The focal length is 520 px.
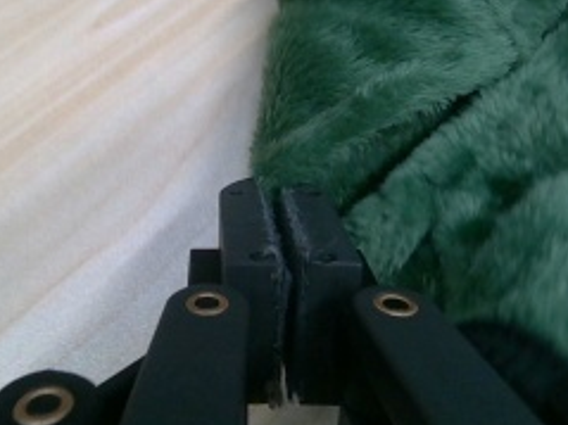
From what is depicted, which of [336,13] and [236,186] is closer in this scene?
[236,186]

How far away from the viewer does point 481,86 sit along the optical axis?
0.367 feet

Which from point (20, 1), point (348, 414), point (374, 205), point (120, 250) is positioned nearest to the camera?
point (348, 414)

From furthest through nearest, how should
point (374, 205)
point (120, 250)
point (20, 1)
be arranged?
point (20, 1), point (120, 250), point (374, 205)

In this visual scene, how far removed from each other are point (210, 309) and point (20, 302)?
0.063 m

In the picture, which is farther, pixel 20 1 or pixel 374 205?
pixel 20 1

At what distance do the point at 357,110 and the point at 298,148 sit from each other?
0.045 ft

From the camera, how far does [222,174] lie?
133 millimetres

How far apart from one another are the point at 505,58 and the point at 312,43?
0.041m

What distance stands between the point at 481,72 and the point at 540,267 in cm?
4.4

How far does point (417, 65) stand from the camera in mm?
108

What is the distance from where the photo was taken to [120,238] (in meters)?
0.120

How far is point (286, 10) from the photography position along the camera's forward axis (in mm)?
135

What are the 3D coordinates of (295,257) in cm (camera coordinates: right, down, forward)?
(0.2, 0.7, 8.2)

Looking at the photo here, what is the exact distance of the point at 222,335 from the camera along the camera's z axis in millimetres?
65

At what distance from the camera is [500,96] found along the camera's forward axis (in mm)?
108

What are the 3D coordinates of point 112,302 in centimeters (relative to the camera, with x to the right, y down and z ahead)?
(-3.8, 2.0, 11.3)

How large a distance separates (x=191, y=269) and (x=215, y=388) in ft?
0.105

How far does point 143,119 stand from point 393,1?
0.070 m

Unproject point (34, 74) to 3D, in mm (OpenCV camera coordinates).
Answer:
(-72, -40, 140)

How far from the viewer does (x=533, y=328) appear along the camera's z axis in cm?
8.4

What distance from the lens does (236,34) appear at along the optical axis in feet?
0.519

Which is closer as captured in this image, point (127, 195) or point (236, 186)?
point (236, 186)
